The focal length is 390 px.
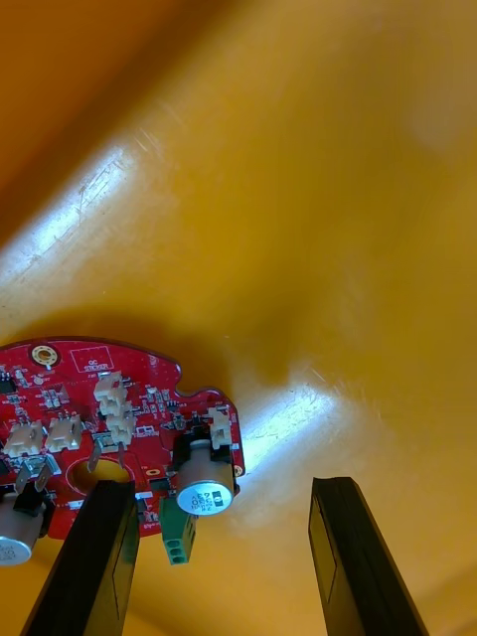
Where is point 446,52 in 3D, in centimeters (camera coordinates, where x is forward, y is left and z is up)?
(9.2, -5.2, 6.1)

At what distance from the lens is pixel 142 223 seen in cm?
10.2

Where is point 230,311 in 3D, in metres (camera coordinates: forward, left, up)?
(0.113, 0.000, -0.001)

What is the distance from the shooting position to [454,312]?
4.66 inches

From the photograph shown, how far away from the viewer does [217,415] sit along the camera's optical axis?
0.111 meters

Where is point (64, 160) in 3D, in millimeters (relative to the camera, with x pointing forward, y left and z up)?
(94, 40, 36)

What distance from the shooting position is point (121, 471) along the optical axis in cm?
12.5

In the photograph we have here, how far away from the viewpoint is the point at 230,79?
0.298 feet

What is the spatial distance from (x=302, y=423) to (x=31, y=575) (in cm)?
11.6

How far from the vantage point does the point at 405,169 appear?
0.101m

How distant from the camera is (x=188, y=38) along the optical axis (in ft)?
0.285

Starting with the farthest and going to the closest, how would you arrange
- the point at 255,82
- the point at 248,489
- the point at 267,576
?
the point at 267,576 > the point at 248,489 > the point at 255,82

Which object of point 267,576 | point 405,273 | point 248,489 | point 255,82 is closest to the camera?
point 255,82

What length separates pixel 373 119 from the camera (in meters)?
0.096

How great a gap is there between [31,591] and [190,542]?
0.065 metres

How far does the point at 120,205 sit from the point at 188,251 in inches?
0.83

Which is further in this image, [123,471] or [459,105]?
[123,471]

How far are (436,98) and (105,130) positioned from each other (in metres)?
0.081

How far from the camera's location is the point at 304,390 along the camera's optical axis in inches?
4.93

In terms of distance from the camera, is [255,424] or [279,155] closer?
[279,155]

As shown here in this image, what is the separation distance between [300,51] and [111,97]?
0.148 feet

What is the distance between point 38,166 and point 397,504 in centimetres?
16.6

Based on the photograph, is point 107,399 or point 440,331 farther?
point 440,331
